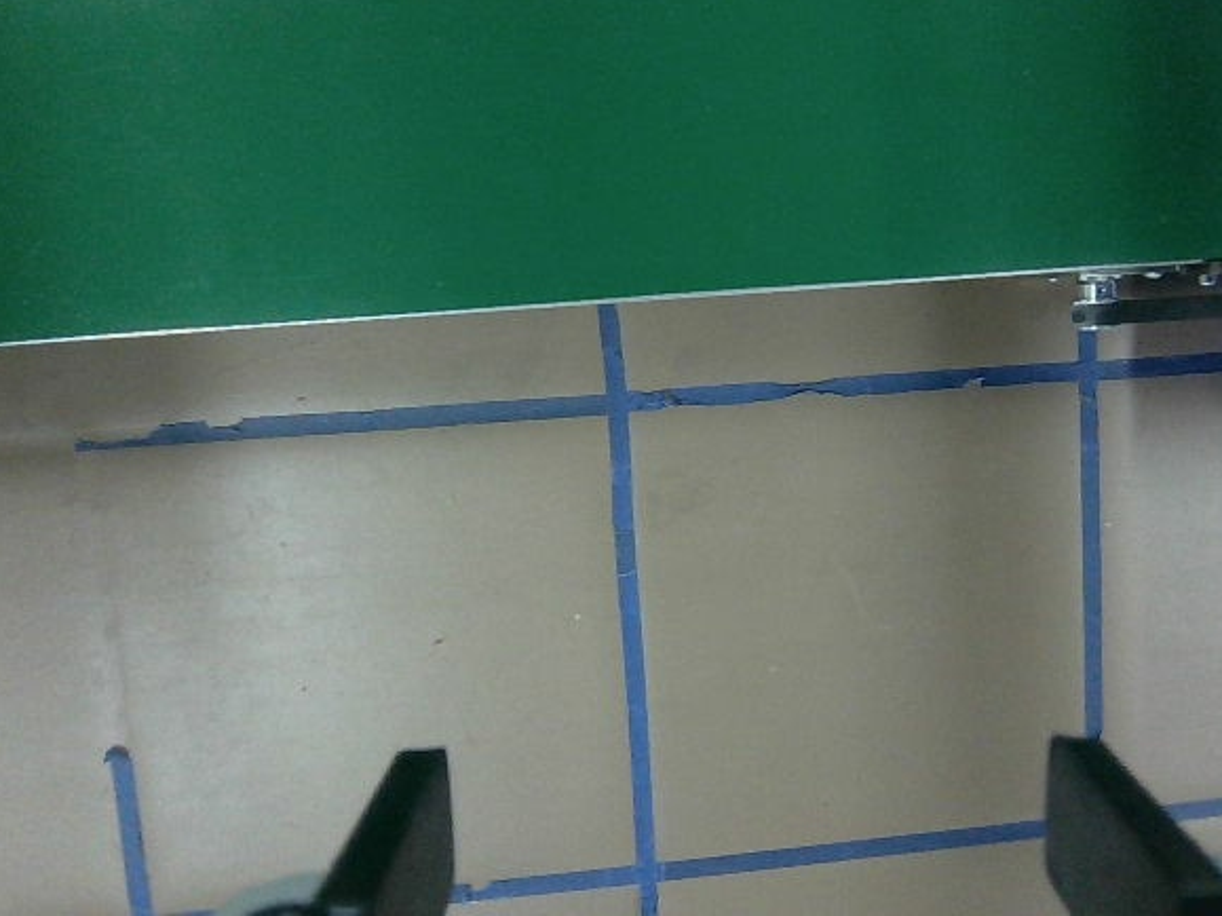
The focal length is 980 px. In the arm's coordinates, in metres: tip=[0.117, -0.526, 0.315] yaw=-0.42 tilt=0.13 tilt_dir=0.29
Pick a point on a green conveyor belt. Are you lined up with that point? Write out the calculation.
Green conveyor belt: pixel (623, 115)
Going straight down, the gripper lands at: (634, 510)
Gap right in the picture ≈ -0.005 m
Gap up in the picture ≈ 0.170 m
Picture right, in the arm's axes = (cos(yaw), sin(yaw)) = (cos(-0.42), sin(-0.42)) = (0.913, -0.408)
Picture up, in the arm's axes = (-sin(yaw), cos(yaw)) = (0.408, 0.913)
Move = gap right × picture right + gap up × picture up = -0.005 × (0.913, -0.408) + 0.170 × (0.408, 0.913) = (0.065, 0.157) m
Target = tip + move = (0.117, -0.526) + (0.065, 0.157) = (0.182, -0.369) m
Distance to move = √(0.065² + 0.157²) = 0.170 m
Lined up (within 0.02 m)? 0.170 ≥ 0.02, so no
